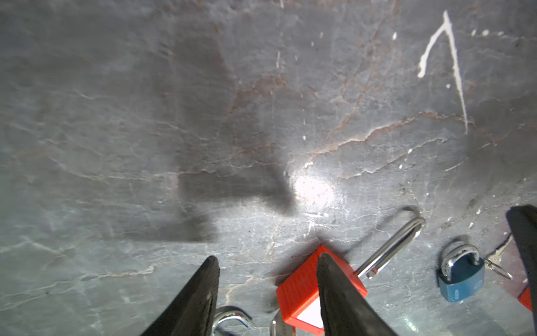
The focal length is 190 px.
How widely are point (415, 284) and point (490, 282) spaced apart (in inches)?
4.60

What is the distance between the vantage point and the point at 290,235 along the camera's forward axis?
11.6 centimetres

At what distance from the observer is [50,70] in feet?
0.21

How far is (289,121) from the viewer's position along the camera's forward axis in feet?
0.29

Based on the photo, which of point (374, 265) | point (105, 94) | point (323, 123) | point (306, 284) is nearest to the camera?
point (105, 94)

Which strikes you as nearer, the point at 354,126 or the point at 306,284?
the point at 354,126

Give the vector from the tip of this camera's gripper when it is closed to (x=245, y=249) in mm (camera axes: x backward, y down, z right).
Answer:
(-18, -1, -13)

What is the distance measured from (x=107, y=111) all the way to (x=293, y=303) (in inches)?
5.35

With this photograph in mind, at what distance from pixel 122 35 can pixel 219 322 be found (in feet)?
0.53

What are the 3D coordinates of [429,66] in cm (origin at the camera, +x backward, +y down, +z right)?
(-9.1, -4.2, 7.8)

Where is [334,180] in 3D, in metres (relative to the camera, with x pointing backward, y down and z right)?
(-0.106, 0.011, 0.037)

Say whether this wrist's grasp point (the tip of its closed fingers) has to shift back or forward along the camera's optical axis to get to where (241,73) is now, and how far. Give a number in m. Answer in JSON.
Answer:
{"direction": "back", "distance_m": 0.019}

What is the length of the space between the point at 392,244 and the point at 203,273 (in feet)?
0.45

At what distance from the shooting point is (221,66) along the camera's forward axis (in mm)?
73

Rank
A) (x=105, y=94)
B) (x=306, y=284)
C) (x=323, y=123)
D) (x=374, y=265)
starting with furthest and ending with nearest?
(x=374, y=265), (x=306, y=284), (x=323, y=123), (x=105, y=94)

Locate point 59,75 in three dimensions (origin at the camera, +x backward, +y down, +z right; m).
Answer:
(-0.064, -0.026, -0.071)

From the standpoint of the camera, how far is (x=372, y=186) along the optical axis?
0.376 feet

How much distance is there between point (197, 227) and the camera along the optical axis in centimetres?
10.0

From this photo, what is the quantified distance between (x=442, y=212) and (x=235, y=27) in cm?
17.9

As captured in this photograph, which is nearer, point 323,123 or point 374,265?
point 323,123

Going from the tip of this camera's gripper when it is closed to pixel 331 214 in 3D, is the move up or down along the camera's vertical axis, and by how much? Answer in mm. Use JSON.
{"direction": "up", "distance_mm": 19}

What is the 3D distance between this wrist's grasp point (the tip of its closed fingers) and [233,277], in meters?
0.04

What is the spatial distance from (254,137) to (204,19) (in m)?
0.04

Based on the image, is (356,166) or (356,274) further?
(356,274)

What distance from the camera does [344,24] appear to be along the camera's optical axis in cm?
7.6

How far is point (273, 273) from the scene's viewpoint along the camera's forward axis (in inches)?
4.99

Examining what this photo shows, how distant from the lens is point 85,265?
9.5cm
